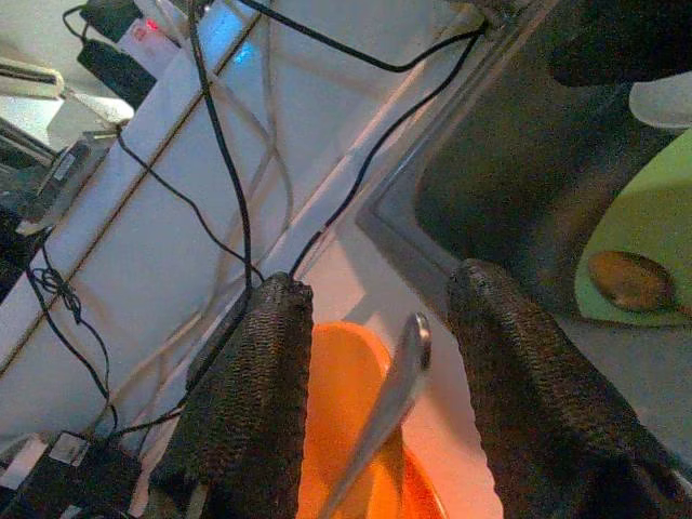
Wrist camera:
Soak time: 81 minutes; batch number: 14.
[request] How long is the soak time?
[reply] The soak time is 81 minutes.
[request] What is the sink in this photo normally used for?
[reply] A sink is normally used for washing things such as dishes and hands.
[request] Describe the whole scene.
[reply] Two dark, textured gripper fingers reach over a pale surface, with an orange container and a shiny metal utensil between them. A dark grey sink is on the right, with a green item and a brown spoon-like object near it. Several black and white cables and some small electrical devices are on the left.
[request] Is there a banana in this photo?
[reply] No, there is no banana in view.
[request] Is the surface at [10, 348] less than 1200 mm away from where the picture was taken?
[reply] Yep.
